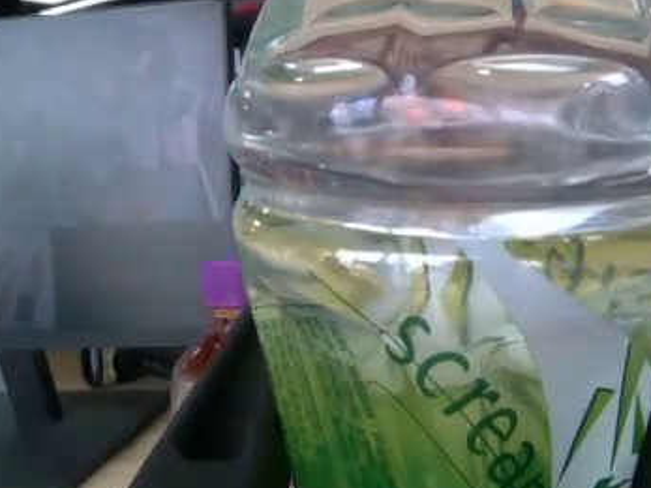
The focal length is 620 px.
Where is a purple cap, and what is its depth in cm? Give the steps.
Pixel: (222, 282)
Endpoints: (223, 261), (223, 308)
Size in pixels = 308 - 261 = 47 px
Actual size ~ 1.9 cm
Depth = focal length * actual size / size in pixels = 620 * 1.9 / 47 = 25.1 cm
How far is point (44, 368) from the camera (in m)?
0.585
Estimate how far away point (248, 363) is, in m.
0.101
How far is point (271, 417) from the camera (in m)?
0.091
